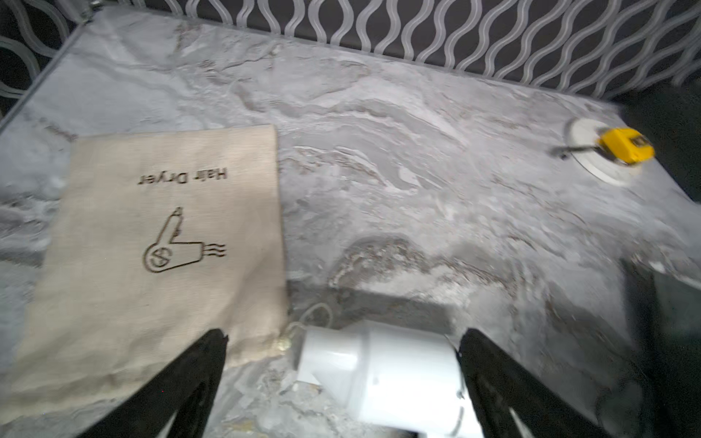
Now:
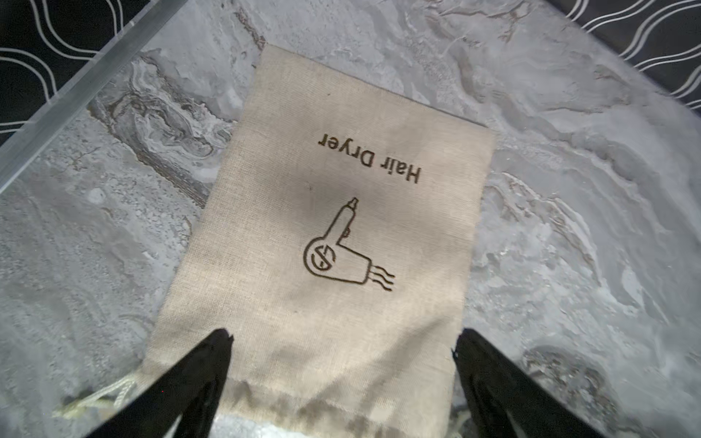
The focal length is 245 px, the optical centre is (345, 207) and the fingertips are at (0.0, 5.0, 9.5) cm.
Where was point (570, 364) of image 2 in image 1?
[381, 243]
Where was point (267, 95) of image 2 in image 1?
[83, 169]
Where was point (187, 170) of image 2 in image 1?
[24, 247]
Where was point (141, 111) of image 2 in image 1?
out of view
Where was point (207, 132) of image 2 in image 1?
[38, 214]
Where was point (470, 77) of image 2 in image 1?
[250, 100]
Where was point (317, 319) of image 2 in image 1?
[167, 302]
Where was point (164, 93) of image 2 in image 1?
out of view
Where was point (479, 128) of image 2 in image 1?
[260, 127]
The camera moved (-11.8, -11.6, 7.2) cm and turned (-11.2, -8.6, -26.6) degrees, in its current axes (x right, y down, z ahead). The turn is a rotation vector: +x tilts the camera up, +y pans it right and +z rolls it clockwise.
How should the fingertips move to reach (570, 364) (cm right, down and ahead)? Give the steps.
Match in image 1: (381, 243)
Lens distortion: small
Without the rotation = (381, 243) rotated by (11.2, 8.6, 26.6) degrees = (408, 218)
Disparity in x = 408 - 570 = -162 px
Pixels from centre = 408 - 345 = 63 px
Depth = (focal length * move right - pixels from centre * move ahead) / disparity = (245 * (-11.8) - 63 * 7.2) / (-162) = (-2891 - 453.6) / (-162) = -3344.6 / (-162) = 20.6 cm
Right of the camera ≈ 19.0 cm
Down from the camera ≈ 12.4 cm
Offset = (right, down, depth) - fingertips = (19.0, 12.4, 20.6) - (0.0, 5.0, 9.5) = (19.0, 7.4, 11.1) cm
Would closing now pinch that exact spot? no
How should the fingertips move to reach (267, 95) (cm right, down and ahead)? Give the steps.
Match in image 1: (83, 169)
Lens distortion: small
Without the rotation = (83, 169) rotated by (11.2, 8.6, 26.6) degrees = (183, 24)
Disparity in x = 183 - 267 = -84 px
Pixels from centre = 183 - 345 = -162 px
Depth = (focal length * move right - pixels from centre * move ahead) / disparity = (245 * (-11.8) - (-162) * 7.2) / (-84) = (-2891 - (-1166.4)) / (-84) = -1724.6 / (-84) = 20.5 cm
Right of the camera ≈ -6.5 cm
Down from the camera ≈ -8.7 cm
Offset = (right, down, depth) - fingertips = (-6.5, -8.7, 20.5) - (0.0, 5.0, 9.5) = (-6.5, -13.7, 11.0) cm
Would closing now pinch that exact spot? no
